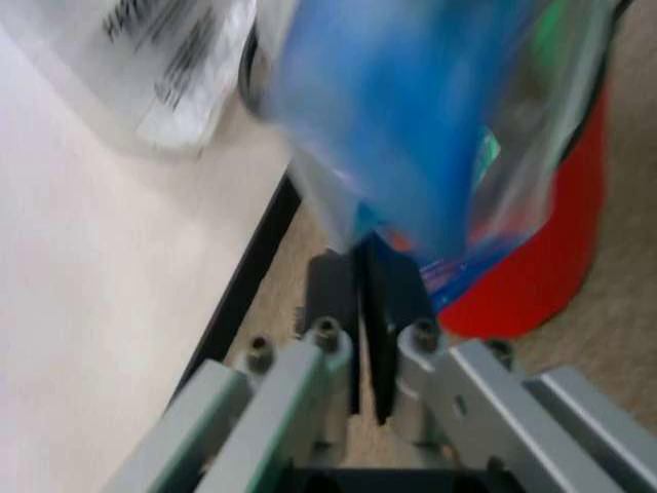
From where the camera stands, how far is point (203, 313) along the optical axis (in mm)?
511

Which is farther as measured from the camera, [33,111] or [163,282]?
[163,282]

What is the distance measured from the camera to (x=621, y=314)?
27.4 centimetres

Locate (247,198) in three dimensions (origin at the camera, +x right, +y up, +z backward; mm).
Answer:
(-121, 58, -523)

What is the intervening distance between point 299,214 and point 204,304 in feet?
0.612

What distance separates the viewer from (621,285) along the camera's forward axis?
28.2 centimetres

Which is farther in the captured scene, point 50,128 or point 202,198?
point 202,198

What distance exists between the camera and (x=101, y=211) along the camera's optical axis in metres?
0.407

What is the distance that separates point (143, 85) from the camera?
0.344 metres

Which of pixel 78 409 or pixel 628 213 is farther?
pixel 78 409

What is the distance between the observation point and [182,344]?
0.496 meters

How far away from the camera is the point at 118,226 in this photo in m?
0.422

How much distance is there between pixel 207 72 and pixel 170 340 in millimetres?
286

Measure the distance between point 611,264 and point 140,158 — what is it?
0.519m

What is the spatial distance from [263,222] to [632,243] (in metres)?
0.448

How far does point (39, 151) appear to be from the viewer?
1.194ft

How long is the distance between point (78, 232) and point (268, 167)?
261 mm

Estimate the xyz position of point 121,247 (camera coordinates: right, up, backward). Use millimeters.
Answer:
(-262, 1, -427)

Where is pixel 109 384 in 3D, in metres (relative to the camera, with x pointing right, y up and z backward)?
(-0.287, -0.137, -0.441)

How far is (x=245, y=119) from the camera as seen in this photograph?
0.501 meters

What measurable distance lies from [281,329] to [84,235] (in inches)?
10.47
